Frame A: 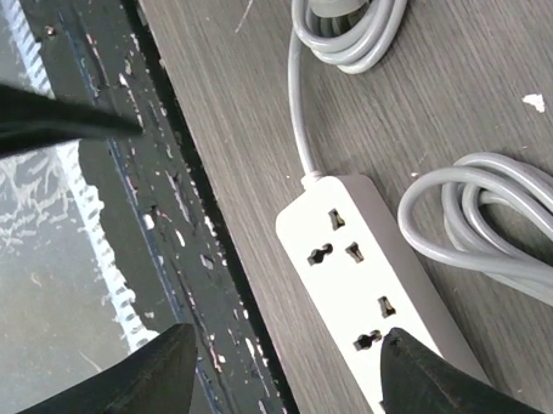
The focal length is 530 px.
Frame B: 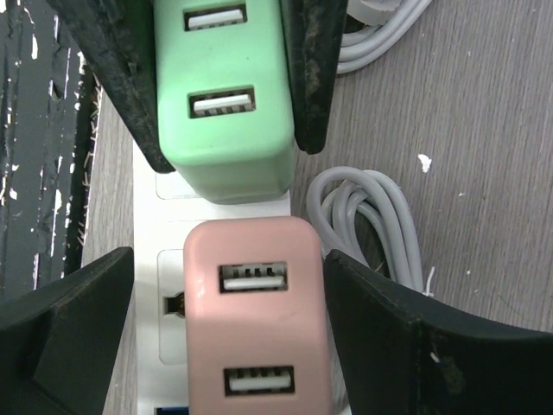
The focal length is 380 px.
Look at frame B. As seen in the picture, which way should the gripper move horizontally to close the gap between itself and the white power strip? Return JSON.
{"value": "left"}
